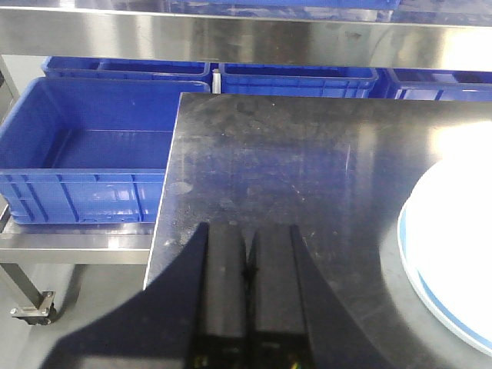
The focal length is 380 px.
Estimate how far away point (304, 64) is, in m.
0.461
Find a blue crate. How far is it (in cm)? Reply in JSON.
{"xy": [86, 142], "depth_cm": 97.6}
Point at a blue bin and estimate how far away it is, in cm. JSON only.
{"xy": [55, 65], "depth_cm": 95.0}
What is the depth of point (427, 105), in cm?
48.8
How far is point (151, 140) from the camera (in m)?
0.990
